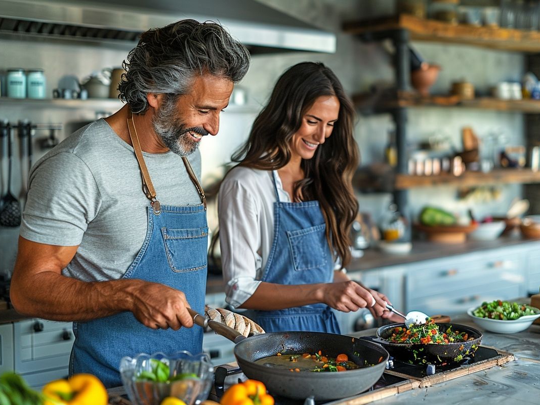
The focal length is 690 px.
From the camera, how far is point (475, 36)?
17.6 ft

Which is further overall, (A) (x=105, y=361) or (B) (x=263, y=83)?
(B) (x=263, y=83)

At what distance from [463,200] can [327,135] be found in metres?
3.71

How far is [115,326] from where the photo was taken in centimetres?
214

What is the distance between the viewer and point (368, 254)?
15.4ft

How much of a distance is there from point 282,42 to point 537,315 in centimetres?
193

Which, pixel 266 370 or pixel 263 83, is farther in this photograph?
pixel 263 83

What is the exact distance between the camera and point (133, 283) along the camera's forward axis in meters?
1.91

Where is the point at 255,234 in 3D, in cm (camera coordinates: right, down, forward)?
(-5, 12, 260)

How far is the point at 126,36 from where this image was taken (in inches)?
150

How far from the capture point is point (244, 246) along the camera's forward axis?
256 cm

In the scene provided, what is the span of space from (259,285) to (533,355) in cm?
97

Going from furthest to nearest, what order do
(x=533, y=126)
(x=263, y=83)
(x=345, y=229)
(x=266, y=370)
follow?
(x=533, y=126) → (x=263, y=83) → (x=345, y=229) → (x=266, y=370)

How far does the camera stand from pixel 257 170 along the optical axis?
2.69m

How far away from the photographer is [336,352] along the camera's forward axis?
1984 millimetres

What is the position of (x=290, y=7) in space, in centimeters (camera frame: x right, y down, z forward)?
(14, -137, 483)

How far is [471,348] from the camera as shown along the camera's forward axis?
2.08 meters

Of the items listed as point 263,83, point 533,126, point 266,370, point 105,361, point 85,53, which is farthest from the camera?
point 533,126

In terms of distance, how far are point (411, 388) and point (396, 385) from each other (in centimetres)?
5

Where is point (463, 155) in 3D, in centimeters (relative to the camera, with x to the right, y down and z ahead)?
(161, -39, 568)

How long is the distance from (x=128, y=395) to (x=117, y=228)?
67 cm

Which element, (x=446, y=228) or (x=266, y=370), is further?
(x=446, y=228)

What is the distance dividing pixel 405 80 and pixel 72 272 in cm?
343
